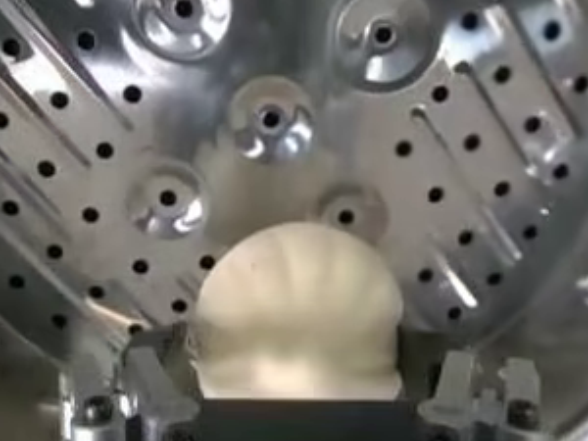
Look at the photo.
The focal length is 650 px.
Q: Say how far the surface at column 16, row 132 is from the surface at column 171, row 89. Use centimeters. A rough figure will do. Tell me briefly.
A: approx 6 cm
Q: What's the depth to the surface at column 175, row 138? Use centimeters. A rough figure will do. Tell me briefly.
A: Roughly 24 cm from the viewpoint.
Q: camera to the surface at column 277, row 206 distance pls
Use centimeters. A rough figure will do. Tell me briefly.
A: About 26 cm from the camera.
